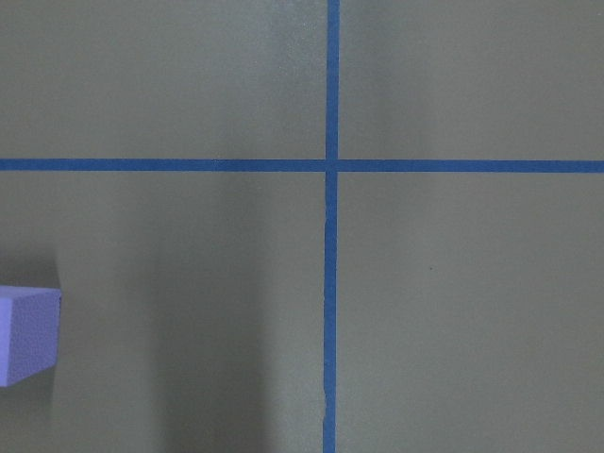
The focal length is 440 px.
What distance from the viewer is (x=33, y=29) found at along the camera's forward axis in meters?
0.365

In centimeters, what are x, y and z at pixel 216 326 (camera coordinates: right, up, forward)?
(-7.0, -8.3, 35.7)

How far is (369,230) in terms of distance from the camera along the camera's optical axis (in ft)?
1.173

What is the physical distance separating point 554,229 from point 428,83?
158 millimetres

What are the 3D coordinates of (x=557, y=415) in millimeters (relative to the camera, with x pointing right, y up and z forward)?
(207, -155, 352)

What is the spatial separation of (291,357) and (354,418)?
0.071 m

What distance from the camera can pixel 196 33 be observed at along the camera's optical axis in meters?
0.363

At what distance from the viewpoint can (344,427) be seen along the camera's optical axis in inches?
13.89

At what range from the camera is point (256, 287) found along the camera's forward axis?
35.7 centimetres

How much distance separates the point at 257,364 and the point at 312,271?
89 millimetres

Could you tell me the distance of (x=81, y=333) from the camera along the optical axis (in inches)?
14.08

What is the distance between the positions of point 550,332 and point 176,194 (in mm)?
326

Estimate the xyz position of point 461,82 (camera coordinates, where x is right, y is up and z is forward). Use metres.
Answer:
(0.132, 0.118, 0.360)

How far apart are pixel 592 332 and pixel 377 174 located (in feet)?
0.714

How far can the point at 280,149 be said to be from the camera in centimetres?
36.0

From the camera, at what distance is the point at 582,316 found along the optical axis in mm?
354

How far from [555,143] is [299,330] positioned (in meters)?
0.260

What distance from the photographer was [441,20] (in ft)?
1.184
